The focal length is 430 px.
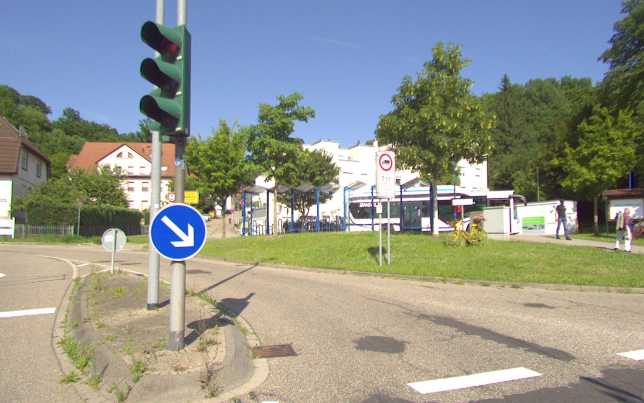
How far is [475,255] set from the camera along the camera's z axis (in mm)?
14827

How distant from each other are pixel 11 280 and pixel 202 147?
46.4 ft

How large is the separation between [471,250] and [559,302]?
711 centimetres

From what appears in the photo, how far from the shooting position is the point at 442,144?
1680cm

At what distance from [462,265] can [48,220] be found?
30.8m

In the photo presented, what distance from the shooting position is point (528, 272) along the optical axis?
11.9 m

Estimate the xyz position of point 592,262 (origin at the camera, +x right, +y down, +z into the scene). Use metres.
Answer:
(8.09, 1.77, 13.16)

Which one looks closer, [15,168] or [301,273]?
[301,273]

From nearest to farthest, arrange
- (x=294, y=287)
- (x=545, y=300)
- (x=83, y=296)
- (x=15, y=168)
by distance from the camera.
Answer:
1. (x=83, y=296)
2. (x=545, y=300)
3. (x=294, y=287)
4. (x=15, y=168)

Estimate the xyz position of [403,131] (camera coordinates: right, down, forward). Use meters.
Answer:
(3.49, -2.89, 18.80)

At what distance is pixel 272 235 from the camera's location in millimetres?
24568

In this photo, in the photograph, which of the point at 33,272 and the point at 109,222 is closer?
the point at 33,272

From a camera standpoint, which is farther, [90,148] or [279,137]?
[90,148]

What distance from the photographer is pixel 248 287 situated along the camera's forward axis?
35.2 ft

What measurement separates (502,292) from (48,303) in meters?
9.60

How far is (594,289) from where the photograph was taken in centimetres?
1014

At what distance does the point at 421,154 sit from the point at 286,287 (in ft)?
31.0

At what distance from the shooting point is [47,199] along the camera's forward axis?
32.0m

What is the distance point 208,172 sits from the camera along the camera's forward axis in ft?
78.7

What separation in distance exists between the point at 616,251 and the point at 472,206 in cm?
534

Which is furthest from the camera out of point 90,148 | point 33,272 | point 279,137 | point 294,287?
point 90,148

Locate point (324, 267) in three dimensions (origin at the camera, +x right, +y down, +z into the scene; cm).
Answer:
(9, 214, 1449)

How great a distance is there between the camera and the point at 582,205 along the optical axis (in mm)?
52121
